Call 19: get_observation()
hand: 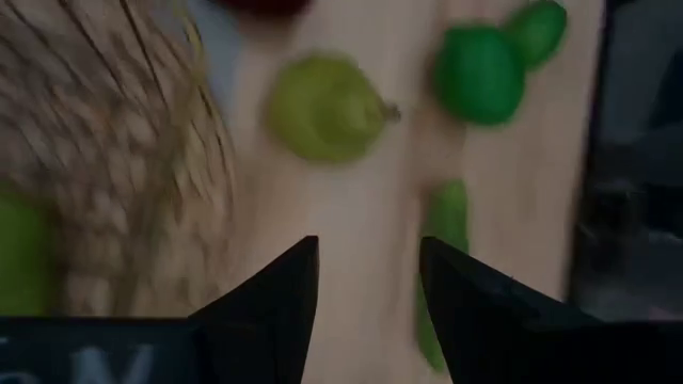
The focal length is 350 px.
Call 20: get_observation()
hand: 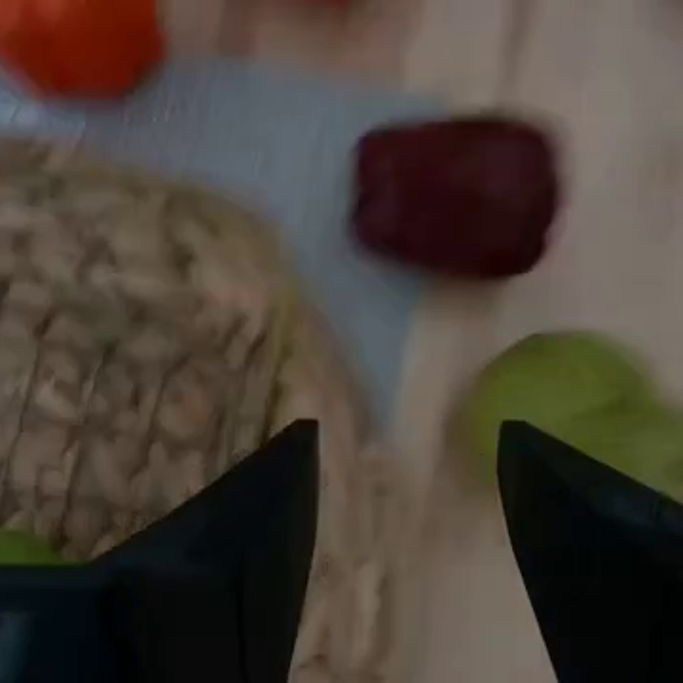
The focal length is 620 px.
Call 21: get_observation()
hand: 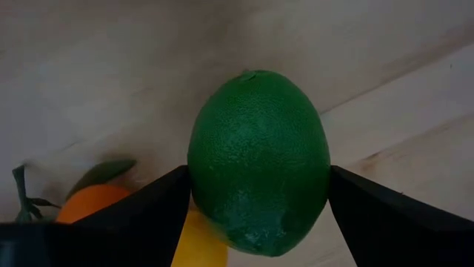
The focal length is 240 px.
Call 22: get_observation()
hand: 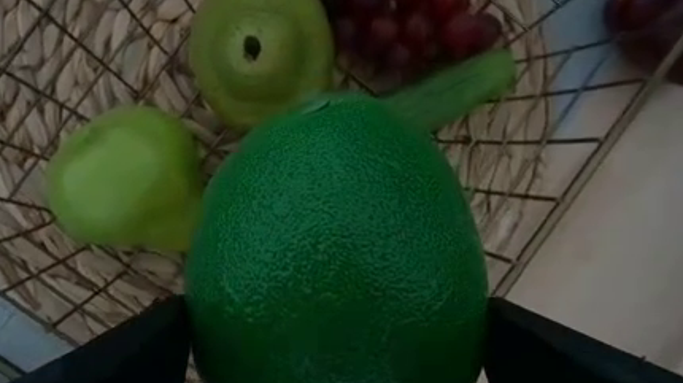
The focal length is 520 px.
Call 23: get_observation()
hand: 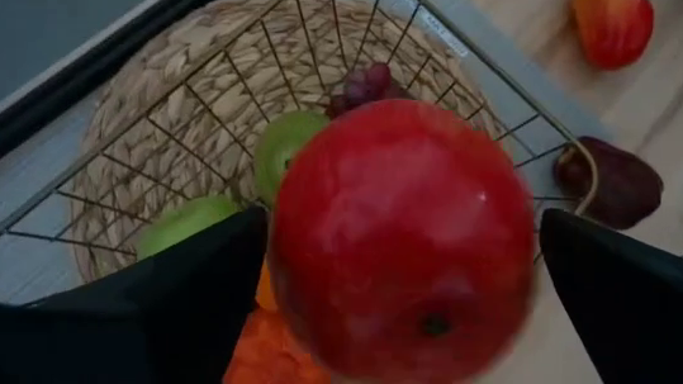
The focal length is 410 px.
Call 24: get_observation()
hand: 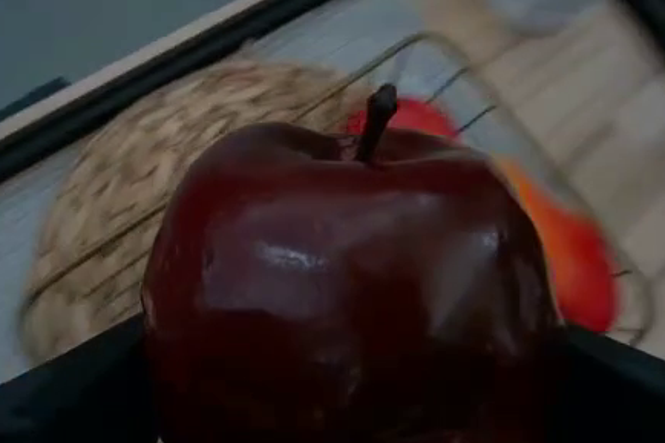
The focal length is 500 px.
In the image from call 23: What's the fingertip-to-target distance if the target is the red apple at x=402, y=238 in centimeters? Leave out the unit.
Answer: 2.4
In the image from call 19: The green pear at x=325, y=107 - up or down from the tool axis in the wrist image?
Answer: up
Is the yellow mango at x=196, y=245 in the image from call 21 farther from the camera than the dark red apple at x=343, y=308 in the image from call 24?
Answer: yes
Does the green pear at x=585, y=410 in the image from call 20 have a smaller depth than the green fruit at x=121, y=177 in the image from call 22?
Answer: yes
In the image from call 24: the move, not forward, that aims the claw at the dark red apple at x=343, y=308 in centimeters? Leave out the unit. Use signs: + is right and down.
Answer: (-0.4, -2.3)
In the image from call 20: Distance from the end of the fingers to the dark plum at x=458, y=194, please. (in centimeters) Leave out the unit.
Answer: 14.0
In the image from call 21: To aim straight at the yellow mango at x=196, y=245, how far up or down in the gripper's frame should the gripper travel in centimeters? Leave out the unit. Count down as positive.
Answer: 4.7
